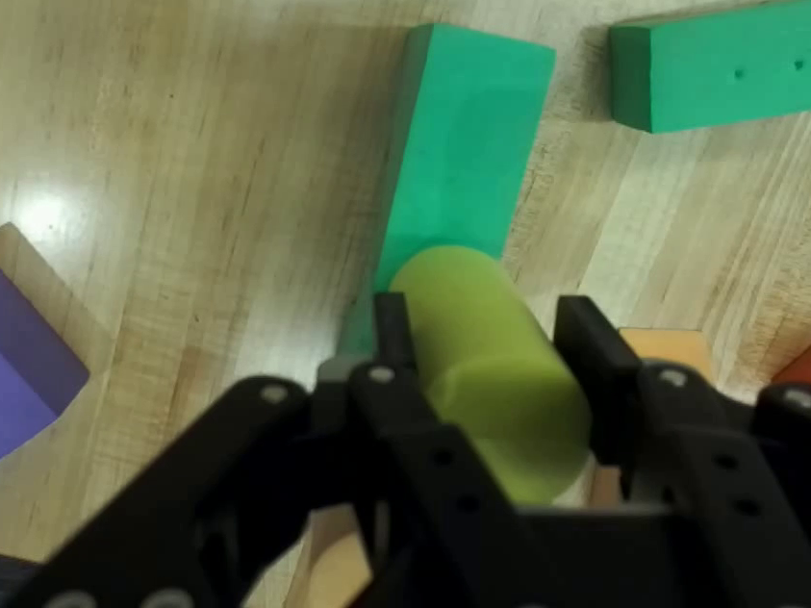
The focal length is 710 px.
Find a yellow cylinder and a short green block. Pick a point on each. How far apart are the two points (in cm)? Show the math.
Yellow cylinder: pixel (499, 385), depth ≈ 14.4 cm
Short green block: pixel (765, 61), depth ≈ 23.9 cm
Offset across the image ≈ 14.4 cm
Depth offset = 23.9 - 14.4 = 9.5 cm
Total distance = √(offset across the image² + depth offset²) = √(14.4² + 9.5²) = 17.3 cm
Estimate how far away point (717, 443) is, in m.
0.099
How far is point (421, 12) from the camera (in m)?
0.271
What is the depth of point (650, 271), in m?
0.301
